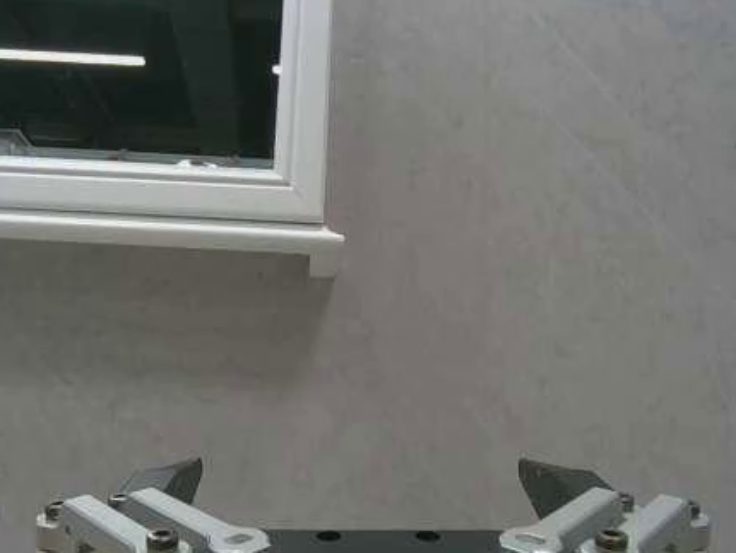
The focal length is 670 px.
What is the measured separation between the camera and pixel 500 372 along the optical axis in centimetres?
72.4

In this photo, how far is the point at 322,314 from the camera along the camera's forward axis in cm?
71.6

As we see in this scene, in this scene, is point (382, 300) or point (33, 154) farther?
point (382, 300)

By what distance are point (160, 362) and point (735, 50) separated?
774 millimetres

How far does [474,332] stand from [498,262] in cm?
8.5

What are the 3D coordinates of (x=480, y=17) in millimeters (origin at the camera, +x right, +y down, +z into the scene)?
(133, -308, 823)

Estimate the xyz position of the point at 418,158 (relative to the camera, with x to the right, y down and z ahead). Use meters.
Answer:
(0.056, -0.133, 0.772)

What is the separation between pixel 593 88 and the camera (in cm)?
81.6

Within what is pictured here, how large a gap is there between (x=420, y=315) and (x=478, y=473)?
0.581 feet

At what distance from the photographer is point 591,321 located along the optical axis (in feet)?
2.458

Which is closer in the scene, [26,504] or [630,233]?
[26,504]

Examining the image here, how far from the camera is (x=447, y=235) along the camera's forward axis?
0.754 m

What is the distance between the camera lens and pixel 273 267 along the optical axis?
721 mm

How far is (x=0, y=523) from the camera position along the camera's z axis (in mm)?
630

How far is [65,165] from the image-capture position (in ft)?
2.007

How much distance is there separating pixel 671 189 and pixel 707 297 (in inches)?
5.15

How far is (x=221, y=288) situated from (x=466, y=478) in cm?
32.8

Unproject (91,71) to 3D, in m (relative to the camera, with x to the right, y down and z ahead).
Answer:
(-0.272, -0.202, 0.651)

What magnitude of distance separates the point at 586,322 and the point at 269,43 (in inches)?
17.65

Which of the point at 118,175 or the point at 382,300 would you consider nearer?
the point at 118,175

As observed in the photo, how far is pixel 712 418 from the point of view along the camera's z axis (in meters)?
0.739
